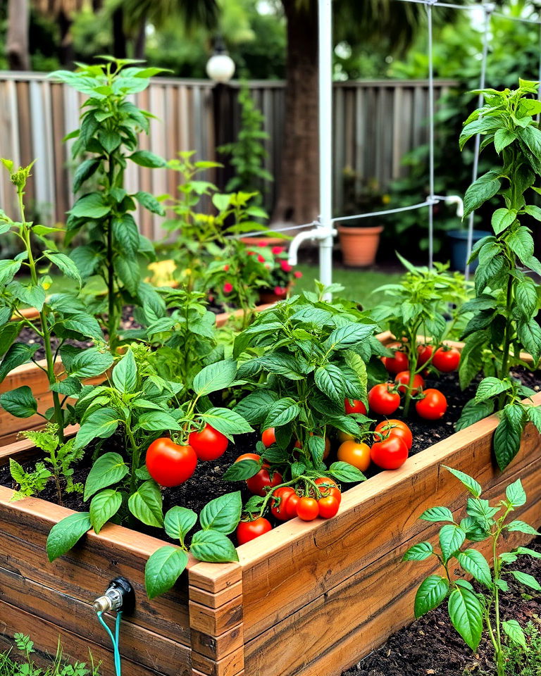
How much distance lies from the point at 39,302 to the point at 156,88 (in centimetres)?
584

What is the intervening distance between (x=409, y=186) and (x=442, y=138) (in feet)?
1.74

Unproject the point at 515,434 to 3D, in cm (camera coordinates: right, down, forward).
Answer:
(69, 27, 222)

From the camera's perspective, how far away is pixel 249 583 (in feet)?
4.99

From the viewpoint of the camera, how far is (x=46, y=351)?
6.50 ft

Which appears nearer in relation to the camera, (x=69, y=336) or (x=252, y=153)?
(x=69, y=336)

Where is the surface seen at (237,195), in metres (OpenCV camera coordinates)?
(-0.15, -0.65, 3.61)

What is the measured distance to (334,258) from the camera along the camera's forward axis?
7539 millimetres

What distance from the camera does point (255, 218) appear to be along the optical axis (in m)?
8.46

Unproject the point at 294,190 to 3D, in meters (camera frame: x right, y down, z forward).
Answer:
(0.23, -1.41, 7.55)

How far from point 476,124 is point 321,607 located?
129 cm

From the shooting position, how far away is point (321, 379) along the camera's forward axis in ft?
5.71

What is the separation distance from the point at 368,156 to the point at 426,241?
4.73 ft

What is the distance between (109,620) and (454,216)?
614 centimetres

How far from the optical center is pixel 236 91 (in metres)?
8.01

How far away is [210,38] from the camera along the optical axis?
12055 millimetres

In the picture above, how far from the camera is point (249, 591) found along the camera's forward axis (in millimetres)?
1527

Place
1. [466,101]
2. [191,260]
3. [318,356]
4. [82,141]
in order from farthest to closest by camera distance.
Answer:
[466,101] → [191,260] → [82,141] → [318,356]

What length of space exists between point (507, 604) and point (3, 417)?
1704 millimetres

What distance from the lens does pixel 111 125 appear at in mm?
2309

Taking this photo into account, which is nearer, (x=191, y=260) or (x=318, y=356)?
(x=318, y=356)

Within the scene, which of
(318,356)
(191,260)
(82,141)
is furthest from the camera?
(191,260)
